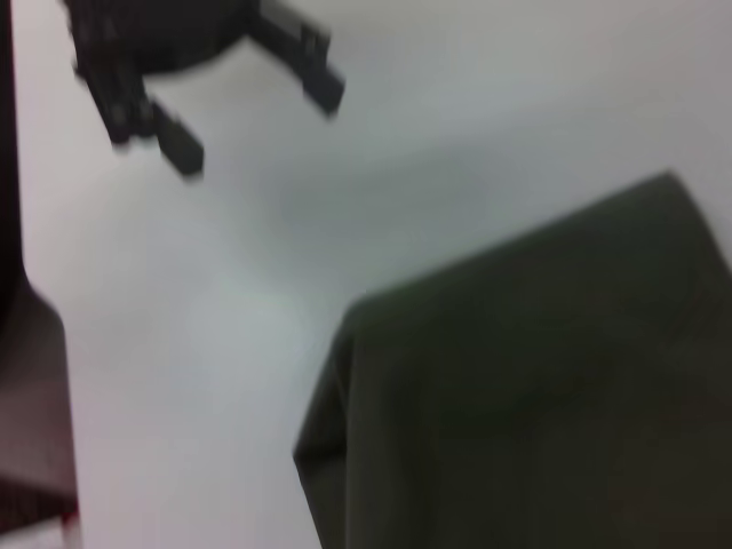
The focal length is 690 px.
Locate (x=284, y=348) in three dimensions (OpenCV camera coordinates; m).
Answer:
(-0.050, 0.040, 0.388)

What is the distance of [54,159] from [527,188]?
12.66 inches

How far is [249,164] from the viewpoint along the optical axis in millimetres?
455

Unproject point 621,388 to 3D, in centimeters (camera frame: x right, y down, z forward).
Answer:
(11.7, 5.2, 32.8)

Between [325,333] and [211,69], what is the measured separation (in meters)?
0.23

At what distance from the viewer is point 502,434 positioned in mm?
319

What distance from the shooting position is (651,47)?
0.44 metres

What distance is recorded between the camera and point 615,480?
31.3cm

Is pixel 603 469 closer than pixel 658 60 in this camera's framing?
Yes

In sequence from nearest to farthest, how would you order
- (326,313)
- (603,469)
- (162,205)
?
(603,469) → (326,313) → (162,205)

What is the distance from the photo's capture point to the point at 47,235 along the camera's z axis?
17.91 inches

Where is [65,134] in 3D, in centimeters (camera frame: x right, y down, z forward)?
(-21.6, -10.0, 49.2)

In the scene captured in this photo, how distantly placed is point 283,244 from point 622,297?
0.20 meters

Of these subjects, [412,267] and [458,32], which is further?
[458,32]

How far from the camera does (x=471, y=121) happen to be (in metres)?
0.44

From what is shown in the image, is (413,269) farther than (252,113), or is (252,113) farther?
(252,113)

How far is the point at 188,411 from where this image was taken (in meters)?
0.38

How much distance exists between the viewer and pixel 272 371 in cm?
38.4

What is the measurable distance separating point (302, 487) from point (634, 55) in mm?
327

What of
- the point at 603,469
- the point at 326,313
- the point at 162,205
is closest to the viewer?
the point at 603,469

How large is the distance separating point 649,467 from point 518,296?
0.320ft

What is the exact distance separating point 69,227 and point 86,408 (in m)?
0.13

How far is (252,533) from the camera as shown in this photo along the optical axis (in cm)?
34.8
